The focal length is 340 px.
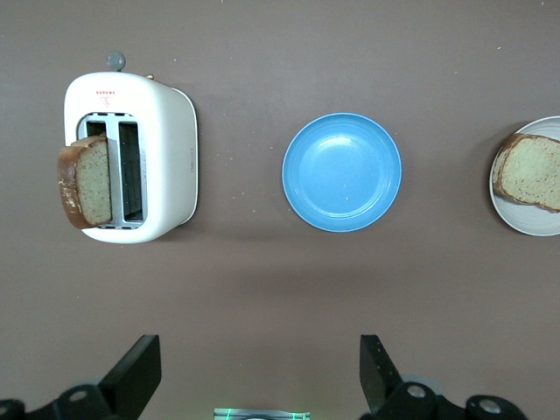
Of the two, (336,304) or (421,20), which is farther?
(336,304)

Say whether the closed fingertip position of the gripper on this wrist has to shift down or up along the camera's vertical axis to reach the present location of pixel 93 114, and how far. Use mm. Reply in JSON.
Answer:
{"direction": "up", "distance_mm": 188}

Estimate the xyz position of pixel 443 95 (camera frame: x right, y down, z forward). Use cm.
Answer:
(26.7, -19.6, 56.1)

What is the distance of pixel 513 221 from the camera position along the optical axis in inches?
22.77

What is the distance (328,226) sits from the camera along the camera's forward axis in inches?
23.23

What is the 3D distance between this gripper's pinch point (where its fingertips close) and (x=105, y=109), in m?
0.384

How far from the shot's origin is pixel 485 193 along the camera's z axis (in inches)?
23.18

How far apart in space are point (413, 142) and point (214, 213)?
0.367 metres

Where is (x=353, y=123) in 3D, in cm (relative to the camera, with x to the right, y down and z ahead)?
(11.8, -14.8, 56.0)

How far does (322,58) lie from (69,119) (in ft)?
1.259

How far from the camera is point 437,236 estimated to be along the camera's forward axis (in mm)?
605

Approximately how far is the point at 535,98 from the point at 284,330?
594 mm

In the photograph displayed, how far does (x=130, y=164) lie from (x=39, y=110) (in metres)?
0.267

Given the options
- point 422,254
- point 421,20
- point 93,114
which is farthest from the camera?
point 422,254

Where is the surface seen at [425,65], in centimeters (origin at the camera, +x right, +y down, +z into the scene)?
(23.5, -24.4, 55.2)

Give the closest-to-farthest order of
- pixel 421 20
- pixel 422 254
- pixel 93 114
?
pixel 93 114, pixel 421 20, pixel 422 254

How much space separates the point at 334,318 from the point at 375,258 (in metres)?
0.138

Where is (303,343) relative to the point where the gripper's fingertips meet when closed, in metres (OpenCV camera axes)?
(0.050, 0.188, 0.488)

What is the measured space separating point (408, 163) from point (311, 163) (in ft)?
0.546

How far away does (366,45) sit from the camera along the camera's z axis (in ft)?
1.801

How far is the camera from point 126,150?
454 mm

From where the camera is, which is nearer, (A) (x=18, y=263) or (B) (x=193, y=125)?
(B) (x=193, y=125)

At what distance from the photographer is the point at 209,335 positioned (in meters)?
0.656

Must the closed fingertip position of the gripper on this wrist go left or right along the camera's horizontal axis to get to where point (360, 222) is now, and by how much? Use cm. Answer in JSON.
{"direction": "right", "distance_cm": 14.6}

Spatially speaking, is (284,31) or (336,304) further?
(336,304)

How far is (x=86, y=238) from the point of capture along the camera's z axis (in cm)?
62.6

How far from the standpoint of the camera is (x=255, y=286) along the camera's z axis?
0.633m
